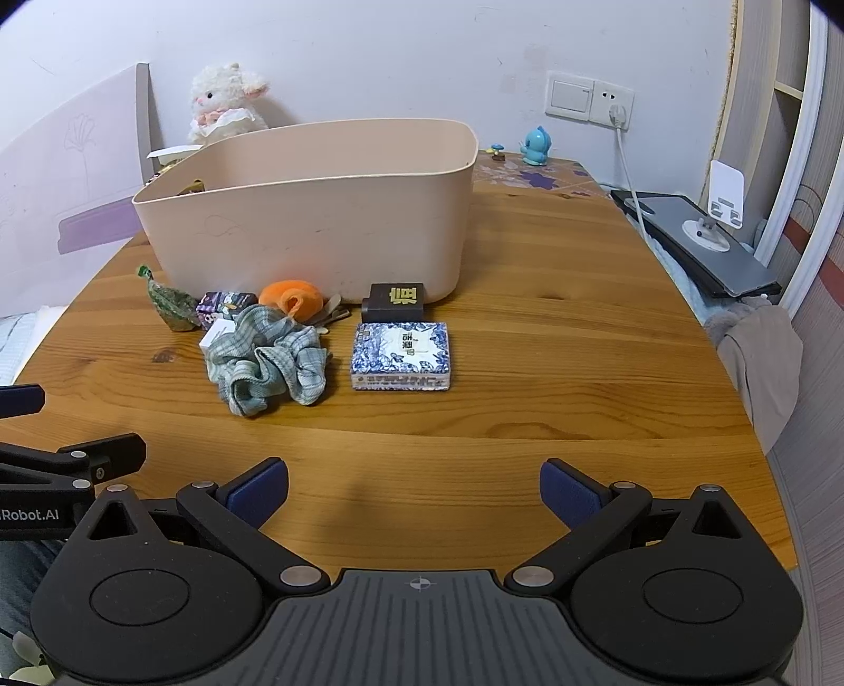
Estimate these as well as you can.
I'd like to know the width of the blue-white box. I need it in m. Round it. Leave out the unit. 0.06
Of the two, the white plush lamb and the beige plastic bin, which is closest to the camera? beige plastic bin
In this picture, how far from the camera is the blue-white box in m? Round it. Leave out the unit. 0.25
